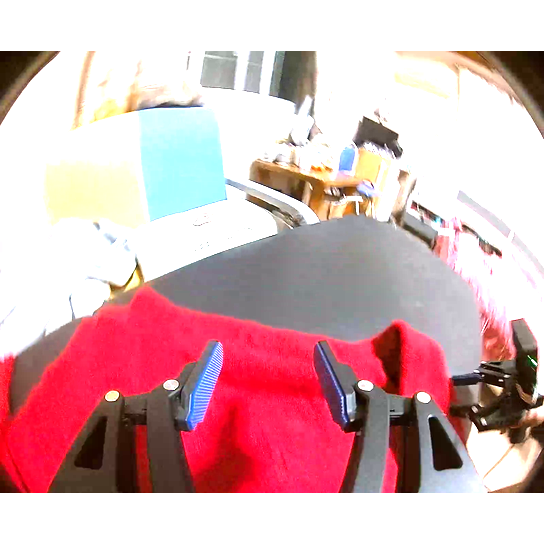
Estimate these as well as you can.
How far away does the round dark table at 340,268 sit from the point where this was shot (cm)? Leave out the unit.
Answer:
40.2
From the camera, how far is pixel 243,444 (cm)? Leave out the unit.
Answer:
15.1
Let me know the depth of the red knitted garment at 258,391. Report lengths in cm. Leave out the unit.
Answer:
19.7
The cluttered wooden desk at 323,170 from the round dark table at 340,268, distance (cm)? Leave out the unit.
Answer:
106.3
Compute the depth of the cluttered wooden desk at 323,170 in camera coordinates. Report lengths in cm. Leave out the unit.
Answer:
115.9
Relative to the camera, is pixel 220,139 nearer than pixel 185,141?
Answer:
No.
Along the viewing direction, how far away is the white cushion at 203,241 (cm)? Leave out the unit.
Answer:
58.5
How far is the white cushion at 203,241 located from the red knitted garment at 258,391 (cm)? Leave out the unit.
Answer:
49.1
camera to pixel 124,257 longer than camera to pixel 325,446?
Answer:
Yes.
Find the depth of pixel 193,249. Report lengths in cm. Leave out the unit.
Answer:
56.6
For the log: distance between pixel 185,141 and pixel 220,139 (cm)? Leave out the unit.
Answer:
16.8
